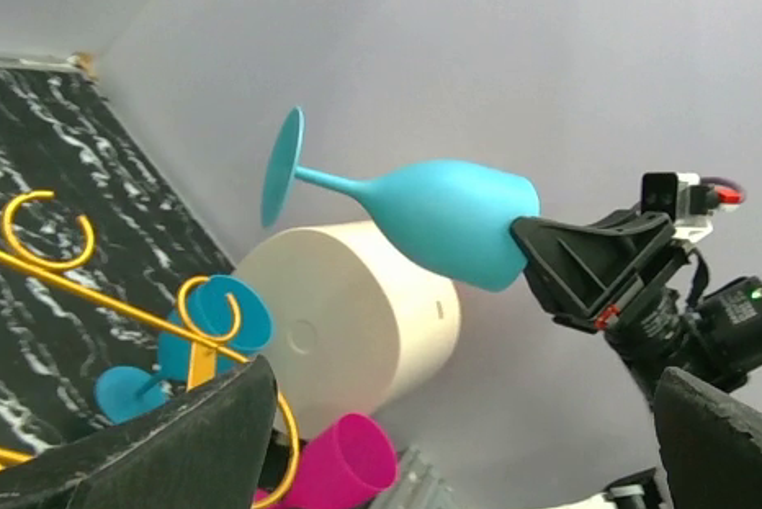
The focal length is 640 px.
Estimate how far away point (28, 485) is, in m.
0.073
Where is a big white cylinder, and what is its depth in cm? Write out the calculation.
Location: (368, 323)
Endpoints: (315, 228), (394, 397)
Span in the image = √((394 − 315)² + (397 − 228)²) = 187 px
Real span ≈ 19.9 cm
Distance from the camera = focal length × real span / span in the image = 640 × 19.9 / 187 = 68.1 cm
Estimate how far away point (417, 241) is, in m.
0.420
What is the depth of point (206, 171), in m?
0.943
